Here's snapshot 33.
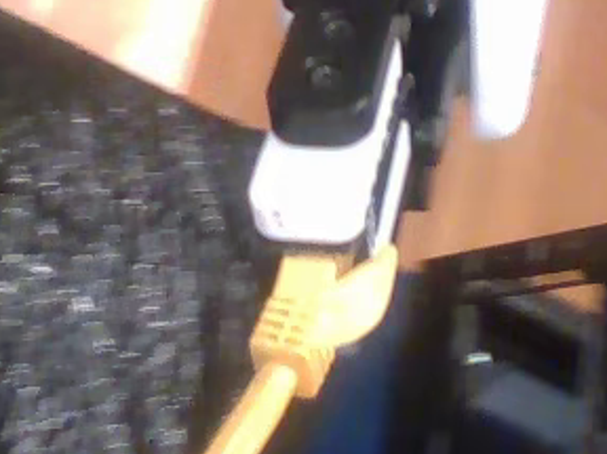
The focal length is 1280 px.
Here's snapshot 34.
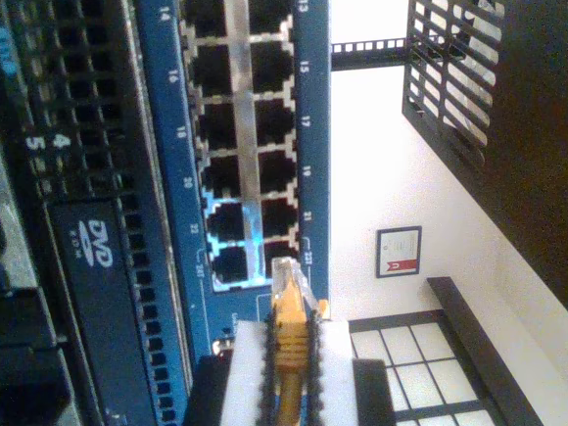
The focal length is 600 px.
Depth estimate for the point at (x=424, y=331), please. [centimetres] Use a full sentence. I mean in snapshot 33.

Relative to the camera, the point at (x=424, y=331) sits at a depth of 66.3 centimetres.

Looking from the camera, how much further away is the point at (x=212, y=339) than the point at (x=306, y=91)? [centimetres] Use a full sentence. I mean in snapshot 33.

Along the optical axis, the point at (x=212, y=339) lies beyond the point at (x=306, y=91) by 33.9 centimetres.

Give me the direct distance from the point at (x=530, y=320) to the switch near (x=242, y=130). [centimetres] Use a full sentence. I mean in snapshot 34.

Between the point at (x=530, y=320) and the switch near (x=242, y=130), the distance is 476.3 centimetres.

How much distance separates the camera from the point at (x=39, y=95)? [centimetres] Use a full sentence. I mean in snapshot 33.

Judging by eye, the point at (x=39, y=95) is 52.2 centimetres from the camera.

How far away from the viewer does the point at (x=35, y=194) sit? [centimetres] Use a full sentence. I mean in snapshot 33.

Judging by eye, the point at (x=35, y=194) is 51.5 centimetres from the camera.

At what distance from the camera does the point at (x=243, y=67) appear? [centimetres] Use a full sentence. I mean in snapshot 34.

Looking through the camera, the point at (x=243, y=67) is about 13.8 centimetres away.

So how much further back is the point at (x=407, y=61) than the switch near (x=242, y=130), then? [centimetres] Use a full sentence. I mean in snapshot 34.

Behind the switch near (x=242, y=130), at a greater camera distance, sits the point at (x=407, y=61), by 42.5 centimetres.

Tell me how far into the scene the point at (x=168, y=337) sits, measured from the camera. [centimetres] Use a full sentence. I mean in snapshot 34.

The z-distance from the camera to the point at (x=168, y=337) is 16.2 centimetres.

